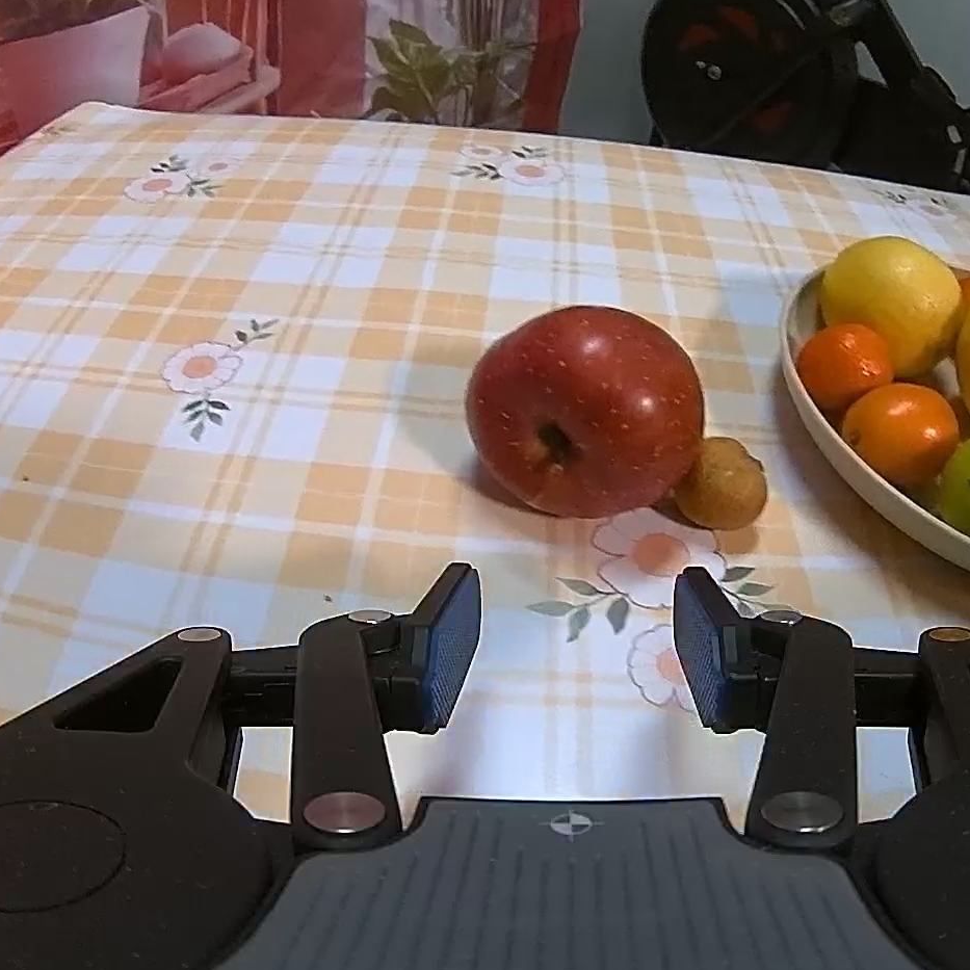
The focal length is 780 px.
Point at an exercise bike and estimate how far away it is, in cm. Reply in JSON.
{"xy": [746, 49], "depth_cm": 127.7}
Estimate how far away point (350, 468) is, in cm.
23.5
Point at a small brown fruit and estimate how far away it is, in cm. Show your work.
Location: (724, 491)
Edges: (702, 526), (747, 451)
Apparent span = √((747 - 702)² + (526 - 451)²) = 87 px
Real span ≈ 2.6 cm
Depth = focal length · real span / apparent span = 780 · 2.6 / 87 = 23.3 cm
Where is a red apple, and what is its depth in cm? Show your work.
Location: (585, 405)
Edges: (466, 411), (703, 411)
Apparent span = 703 - 466 = 237 px
Real span ≈ 6.5 cm
Depth = focal length · real span / apparent span = 780 · 6.5 / 237 = 21.4 cm
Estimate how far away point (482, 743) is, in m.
0.17
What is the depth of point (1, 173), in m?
0.38
